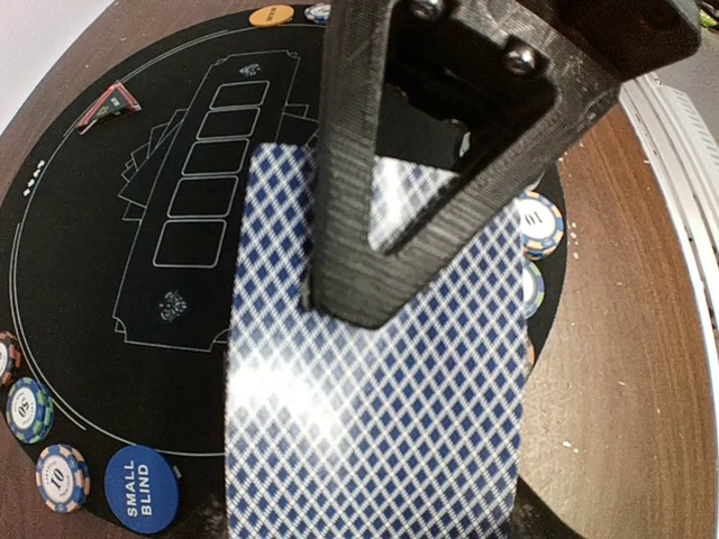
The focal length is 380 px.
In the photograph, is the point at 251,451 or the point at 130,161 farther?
the point at 130,161

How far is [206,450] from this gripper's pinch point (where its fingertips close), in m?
0.12

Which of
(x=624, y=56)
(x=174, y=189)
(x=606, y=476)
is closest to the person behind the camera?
(x=624, y=56)

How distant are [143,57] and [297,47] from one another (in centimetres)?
18.3

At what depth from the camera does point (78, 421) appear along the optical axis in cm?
16.8

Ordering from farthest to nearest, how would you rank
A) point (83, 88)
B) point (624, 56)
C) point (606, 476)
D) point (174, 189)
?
point (83, 88) > point (174, 189) > point (606, 476) > point (624, 56)

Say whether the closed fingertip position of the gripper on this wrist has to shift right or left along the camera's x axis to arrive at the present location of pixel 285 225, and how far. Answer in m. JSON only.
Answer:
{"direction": "left", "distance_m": 0.017}

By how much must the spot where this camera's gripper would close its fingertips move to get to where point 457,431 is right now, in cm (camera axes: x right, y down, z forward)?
(1.6, -2.4, -2.5)

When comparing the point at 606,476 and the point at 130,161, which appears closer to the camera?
the point at 606,476

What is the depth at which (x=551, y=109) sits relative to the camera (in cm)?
6.5

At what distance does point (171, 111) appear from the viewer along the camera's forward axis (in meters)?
0.27

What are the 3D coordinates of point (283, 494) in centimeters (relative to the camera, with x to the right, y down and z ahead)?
(-1.6, 4.0, 6.2)

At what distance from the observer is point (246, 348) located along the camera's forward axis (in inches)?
2.65

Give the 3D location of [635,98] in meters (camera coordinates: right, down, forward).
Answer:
(0.274, -0.188, 0.293)

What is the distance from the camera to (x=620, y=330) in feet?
0.64

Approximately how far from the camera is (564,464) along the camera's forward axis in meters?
0.17

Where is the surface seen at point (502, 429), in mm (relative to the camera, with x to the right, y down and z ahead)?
(26, 30, 68)

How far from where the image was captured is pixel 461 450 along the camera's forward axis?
0.219 ft

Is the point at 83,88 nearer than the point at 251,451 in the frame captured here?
No

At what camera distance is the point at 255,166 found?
0.236 feet

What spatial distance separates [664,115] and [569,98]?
1.213 feet

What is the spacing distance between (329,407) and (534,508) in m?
0.05

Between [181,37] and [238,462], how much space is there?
44.4 cm

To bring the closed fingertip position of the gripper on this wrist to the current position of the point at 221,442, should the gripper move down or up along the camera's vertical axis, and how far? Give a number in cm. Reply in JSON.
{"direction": "down", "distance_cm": 2.8}

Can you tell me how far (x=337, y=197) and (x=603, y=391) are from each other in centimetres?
19.5

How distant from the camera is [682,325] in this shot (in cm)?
19.5

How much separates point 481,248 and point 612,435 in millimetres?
174
